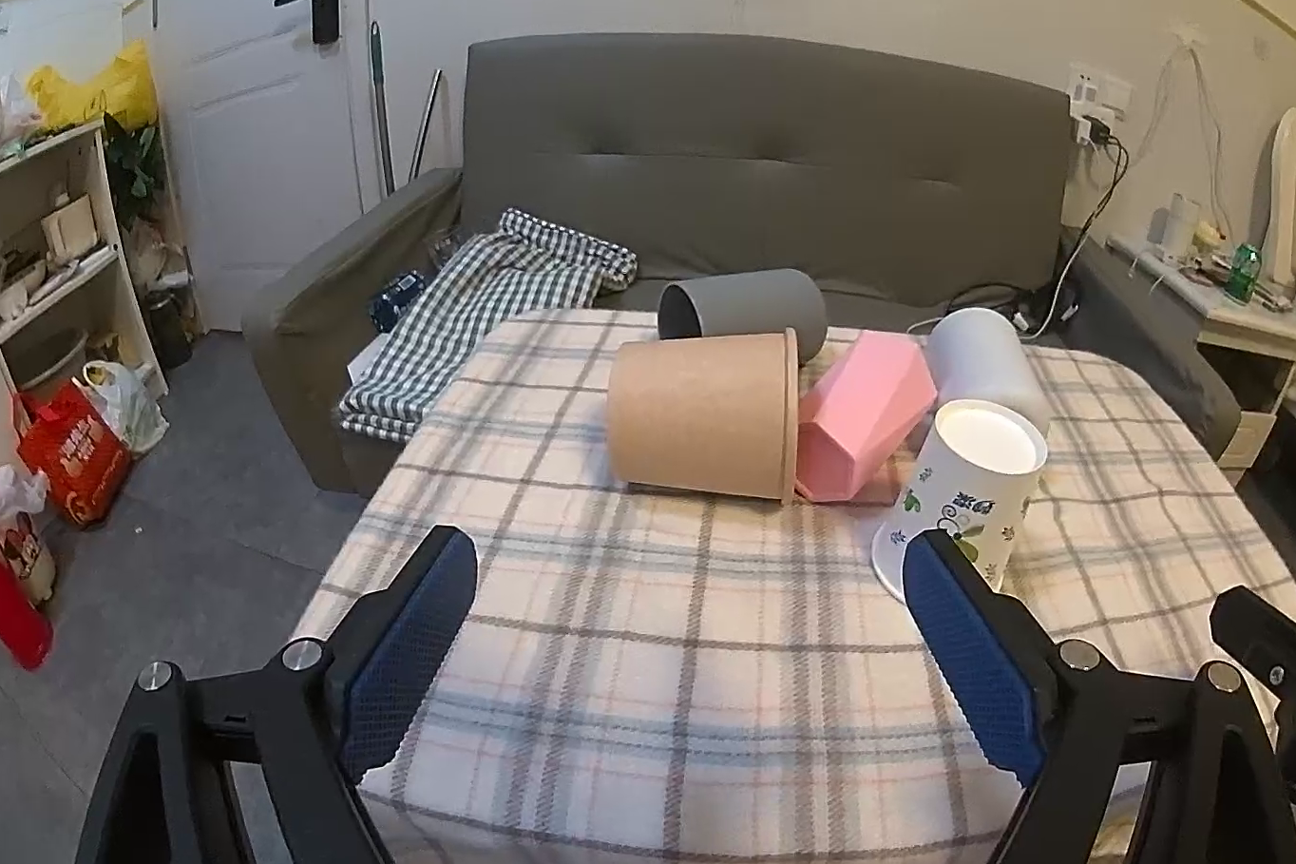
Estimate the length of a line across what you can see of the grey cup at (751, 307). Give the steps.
Physical size ≈ 11.1 cm
Edge pixels: (663, 292), (826, 321)
Size in pixels = √((826 - 663)² + (321 - 292)²) = 166 px
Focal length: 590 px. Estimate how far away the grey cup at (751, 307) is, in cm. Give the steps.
Distance from the camera = focal length × physical size / size in pixels = 590 × 11.1 / 166 = 39.5 cm
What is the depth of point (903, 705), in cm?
19.8
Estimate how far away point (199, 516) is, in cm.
86.2
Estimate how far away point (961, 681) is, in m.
0.077
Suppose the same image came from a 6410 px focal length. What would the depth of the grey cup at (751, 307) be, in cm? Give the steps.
Distance from the camera = focal length × physical size / size in pixels = 6410 × 11.1 / 166 = 428.6 cm
